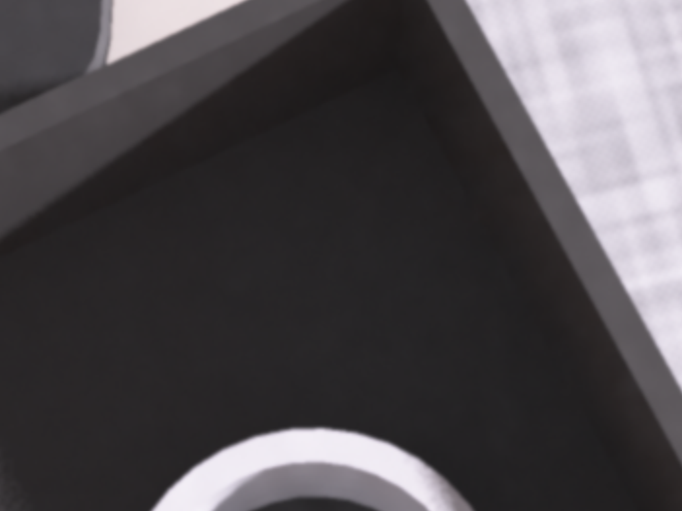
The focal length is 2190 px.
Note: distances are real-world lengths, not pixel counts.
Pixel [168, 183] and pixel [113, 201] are 1.5 centimeters apart.
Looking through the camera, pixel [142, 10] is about 59.9 centimeters away.
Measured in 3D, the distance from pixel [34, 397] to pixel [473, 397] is 11.4 centimeters.
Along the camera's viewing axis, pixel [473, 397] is 56.6 centimeters out.
